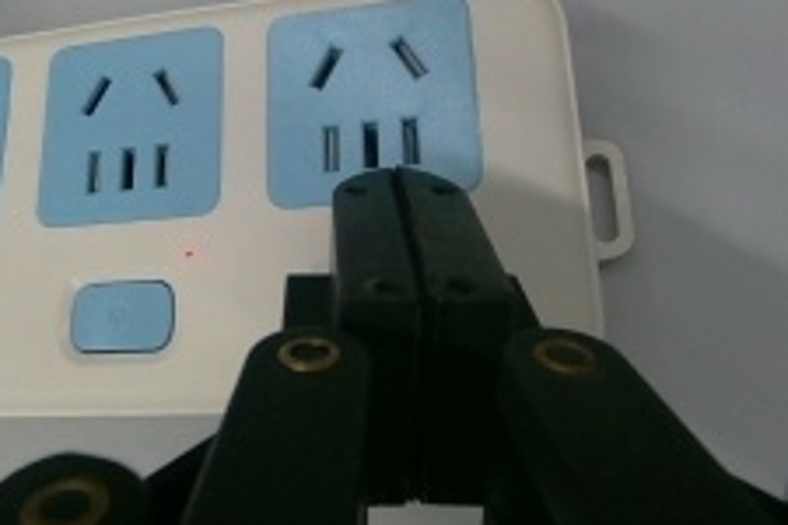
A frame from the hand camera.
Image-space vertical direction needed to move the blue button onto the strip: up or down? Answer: Up.
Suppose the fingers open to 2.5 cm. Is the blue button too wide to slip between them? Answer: Nope.
